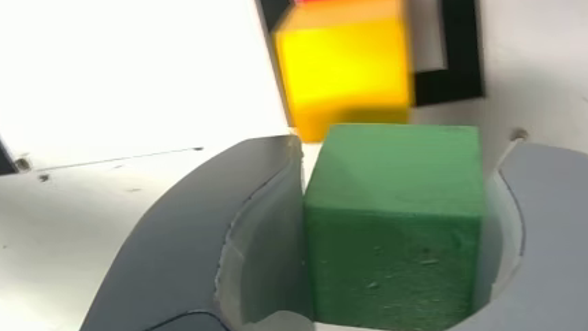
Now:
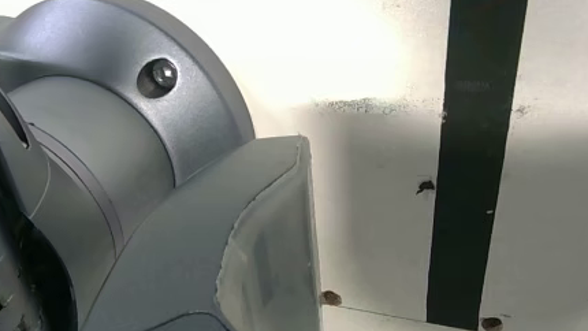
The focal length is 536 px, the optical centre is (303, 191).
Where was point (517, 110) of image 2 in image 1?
out of view
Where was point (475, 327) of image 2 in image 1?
[16, 170]
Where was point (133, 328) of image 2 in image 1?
on the gripper
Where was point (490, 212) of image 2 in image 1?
out of view
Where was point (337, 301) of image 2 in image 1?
out of view
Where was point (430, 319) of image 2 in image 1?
out of view
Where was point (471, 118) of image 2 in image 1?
out of view
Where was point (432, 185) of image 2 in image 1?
out of view
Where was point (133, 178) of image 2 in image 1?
out of view
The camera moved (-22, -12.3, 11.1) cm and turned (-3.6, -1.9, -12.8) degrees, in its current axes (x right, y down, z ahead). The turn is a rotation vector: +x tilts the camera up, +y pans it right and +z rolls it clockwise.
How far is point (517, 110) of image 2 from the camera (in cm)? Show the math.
Same point in image 1: out of view, so can't triangulate
Depth ≈ 15.9 cm
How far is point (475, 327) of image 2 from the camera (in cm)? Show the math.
Same point in image 1: (16, 170)
Lens distortion: small
Corrected for the turn = (16, 170) rotated by (3.6, 1.9, 12.8) degrees = (51, 76)
Disparity in x = 51 − 475 = -424 px
Pixels from centre = 51 − 303 = -252 px
Depth = (focal length × move right − pixels from centre × move ahead) / disparity = (536 × (-22) − (-252) × 11.1) / (-424) = (-11792 − (-2797.2)) / (-424) = -8994.8 / (-424) = 21.2 cm
